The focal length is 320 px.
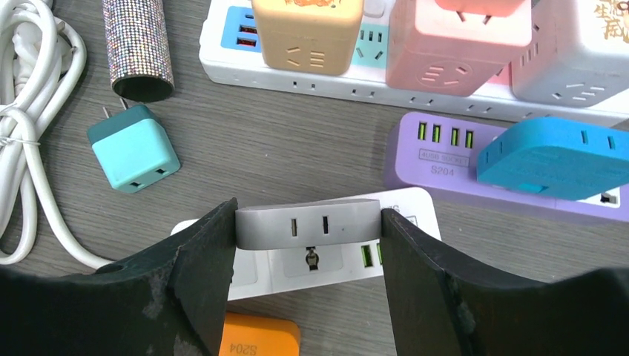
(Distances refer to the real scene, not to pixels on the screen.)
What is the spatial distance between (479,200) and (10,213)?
301 millimetres

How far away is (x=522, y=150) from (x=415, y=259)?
100 millimetres

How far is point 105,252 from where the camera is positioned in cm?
21.0

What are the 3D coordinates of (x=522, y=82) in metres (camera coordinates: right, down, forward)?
(0.130, -0.061, 0.201)

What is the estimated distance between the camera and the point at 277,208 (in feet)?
0.42

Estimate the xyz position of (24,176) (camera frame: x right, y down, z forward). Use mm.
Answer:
(-188, -1, 205)

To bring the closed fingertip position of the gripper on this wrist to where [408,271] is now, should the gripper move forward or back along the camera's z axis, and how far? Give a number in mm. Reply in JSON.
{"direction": "back", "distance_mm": 51}

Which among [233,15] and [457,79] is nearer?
[457,79]

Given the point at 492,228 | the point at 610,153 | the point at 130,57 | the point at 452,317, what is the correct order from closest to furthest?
the point at 452,317
the point at 610,153
the point at 130,57
the point at 492,228

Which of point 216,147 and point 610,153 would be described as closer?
point 610,153

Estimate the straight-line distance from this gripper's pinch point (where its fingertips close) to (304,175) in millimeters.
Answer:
80

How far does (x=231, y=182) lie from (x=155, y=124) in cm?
6.1

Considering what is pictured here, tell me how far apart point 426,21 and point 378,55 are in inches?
2.46

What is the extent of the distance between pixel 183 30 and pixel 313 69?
121 mm

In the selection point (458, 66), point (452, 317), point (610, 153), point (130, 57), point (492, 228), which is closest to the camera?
point (452, 317)

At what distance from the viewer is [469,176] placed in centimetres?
19.9

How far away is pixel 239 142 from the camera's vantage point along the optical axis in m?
0.23

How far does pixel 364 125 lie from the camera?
0.778ft

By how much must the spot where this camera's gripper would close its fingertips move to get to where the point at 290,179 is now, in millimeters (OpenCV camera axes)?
(-15, -16, 77)

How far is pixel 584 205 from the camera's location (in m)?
0.20

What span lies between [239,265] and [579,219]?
0.735 feet

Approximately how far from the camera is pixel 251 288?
0.18 m

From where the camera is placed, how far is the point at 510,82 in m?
0.21

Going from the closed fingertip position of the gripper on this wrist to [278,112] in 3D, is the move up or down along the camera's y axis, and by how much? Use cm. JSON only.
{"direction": "up", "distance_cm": 6.6}

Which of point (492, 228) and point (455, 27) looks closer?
point (455, 27)

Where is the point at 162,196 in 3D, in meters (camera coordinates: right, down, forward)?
(-0.106, 0.012, 0.220)

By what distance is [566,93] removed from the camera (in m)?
0.20
